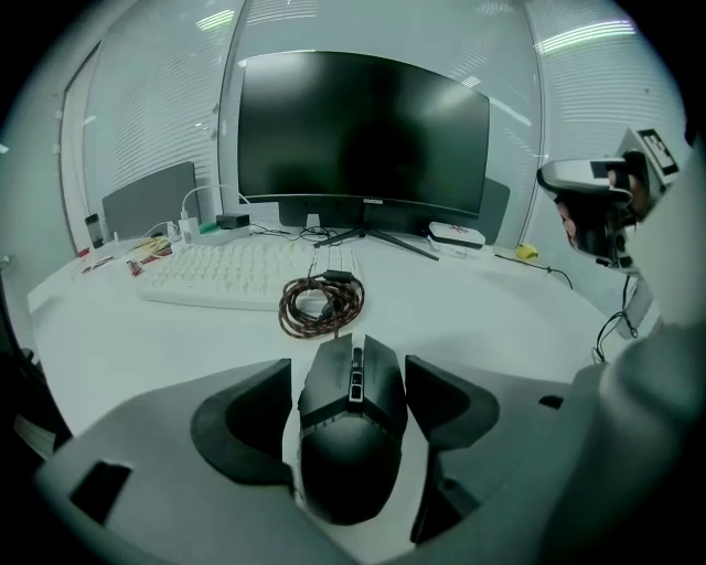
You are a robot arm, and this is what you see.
white keyboard (x, y)	(221, 277)
sensor-to-spot at (228, 163) distance	39.5 centimeters
farther object (the spot at (412, 307) | the spot at (334, 203))	the spot at (334, 203)
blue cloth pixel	not in frame
